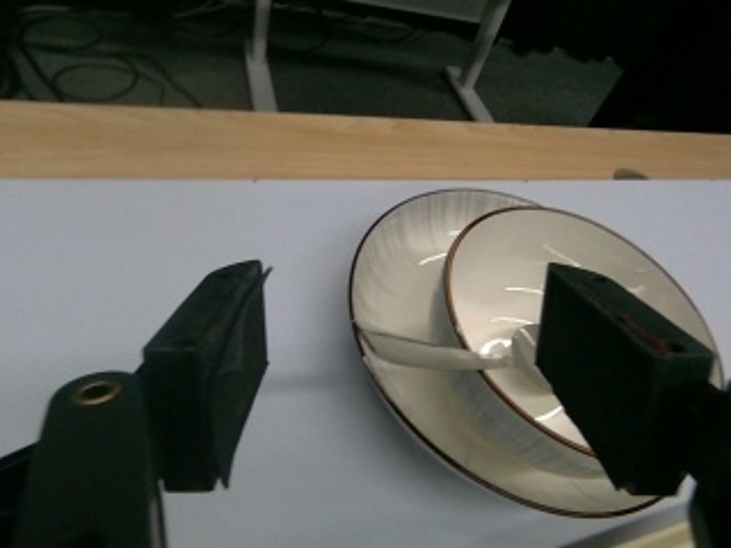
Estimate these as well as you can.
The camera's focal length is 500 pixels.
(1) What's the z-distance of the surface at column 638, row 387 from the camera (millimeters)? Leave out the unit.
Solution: 73
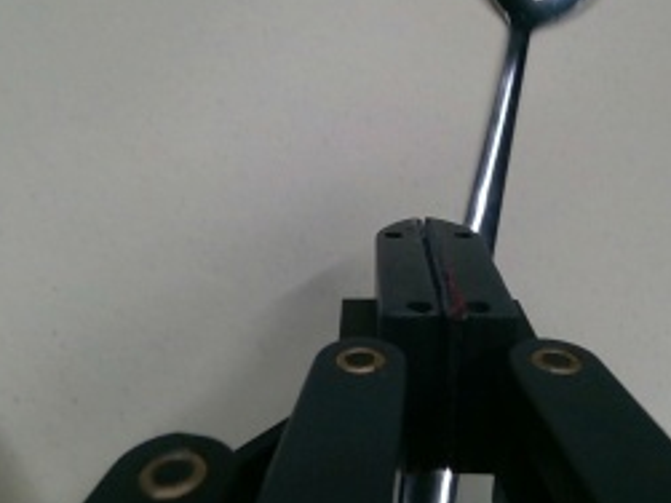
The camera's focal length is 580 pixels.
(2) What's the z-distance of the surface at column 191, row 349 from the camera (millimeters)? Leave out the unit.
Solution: 117
